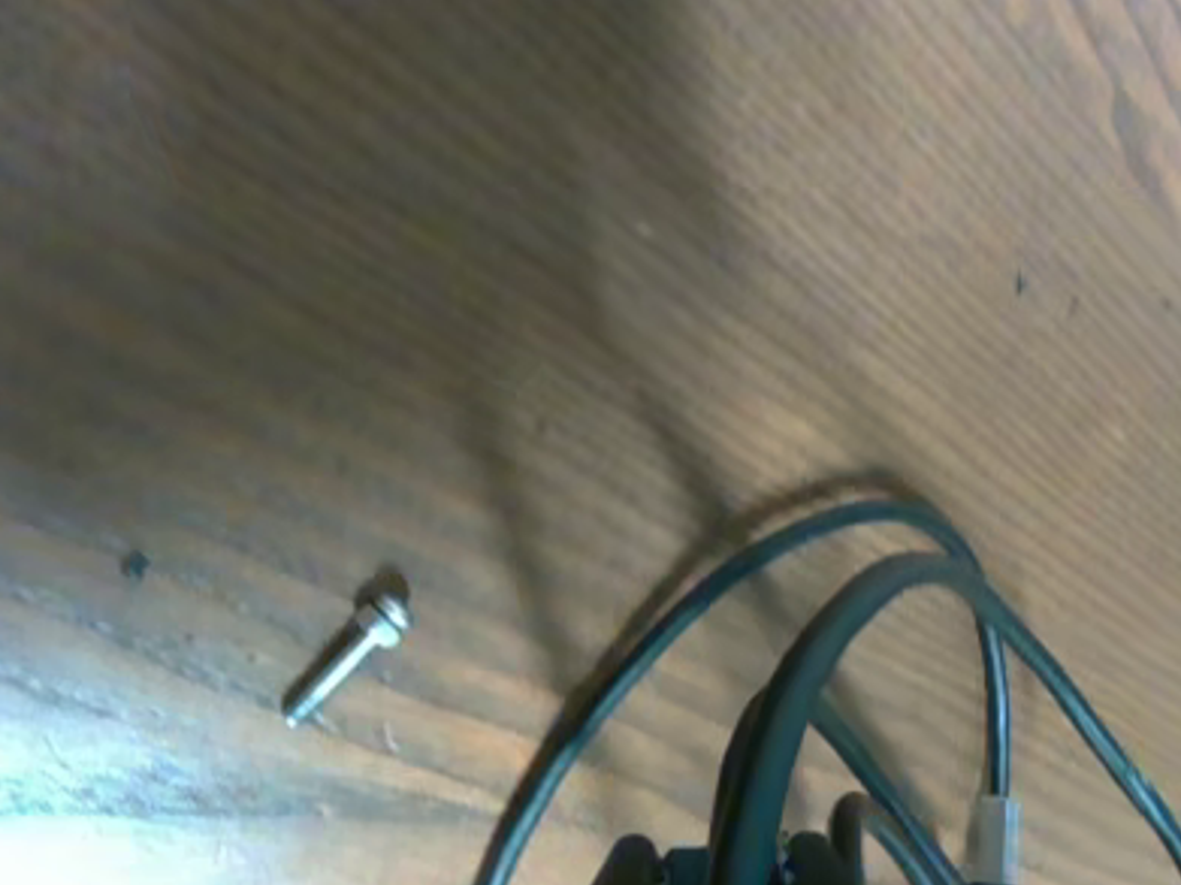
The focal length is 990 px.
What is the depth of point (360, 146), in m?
0.13
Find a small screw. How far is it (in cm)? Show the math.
Position in the image: (379, 626)
Edges: (286, 716), (401, 601)
Apparent span = sqrt((401 - 286)^2 + (716 - 601)^2) = 163 px
Physical span: about 2.3 cm
Distance = focal length * physical span / apparent span = 990 * 2.3 / 163 = 14.0 cm
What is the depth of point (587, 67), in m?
0.15
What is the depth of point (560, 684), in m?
0.17
